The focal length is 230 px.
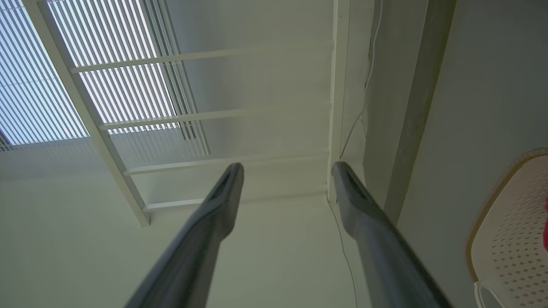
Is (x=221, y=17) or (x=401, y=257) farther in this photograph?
(x=221, y=17)

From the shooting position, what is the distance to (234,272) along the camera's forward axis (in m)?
0.956

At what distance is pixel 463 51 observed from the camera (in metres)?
0.501

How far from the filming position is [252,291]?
36.85 inches

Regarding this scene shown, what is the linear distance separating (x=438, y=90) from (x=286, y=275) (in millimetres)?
869

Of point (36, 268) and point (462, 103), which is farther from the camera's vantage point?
point (36, 268)

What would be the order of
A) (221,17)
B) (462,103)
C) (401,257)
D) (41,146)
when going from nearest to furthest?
(401,257) < (462,103) < (221,17) < (41,146)

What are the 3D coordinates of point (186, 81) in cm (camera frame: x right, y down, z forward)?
(-31.9, -26.5, 82.7)

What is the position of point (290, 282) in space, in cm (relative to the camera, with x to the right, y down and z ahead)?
(7.1, 53.8, 94.3)

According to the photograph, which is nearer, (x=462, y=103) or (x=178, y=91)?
(x=462, y=103)

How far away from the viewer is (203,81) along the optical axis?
0.958m

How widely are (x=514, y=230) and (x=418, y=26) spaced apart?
494 mm

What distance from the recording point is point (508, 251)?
0.368m

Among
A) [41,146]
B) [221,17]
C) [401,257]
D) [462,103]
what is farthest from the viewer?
[41,146]

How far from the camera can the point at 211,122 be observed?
1.025m

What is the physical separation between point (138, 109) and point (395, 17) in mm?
935

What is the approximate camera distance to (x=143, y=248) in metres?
1.009

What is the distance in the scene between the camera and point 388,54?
70.2 centimetres

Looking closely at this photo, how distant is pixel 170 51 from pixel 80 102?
33.1 cm

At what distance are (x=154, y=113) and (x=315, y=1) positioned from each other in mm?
748

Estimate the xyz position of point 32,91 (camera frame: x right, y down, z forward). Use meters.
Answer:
(-1.064, -0.275, 0.968)

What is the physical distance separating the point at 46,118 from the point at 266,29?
1.101m

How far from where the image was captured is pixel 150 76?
79.9 cm
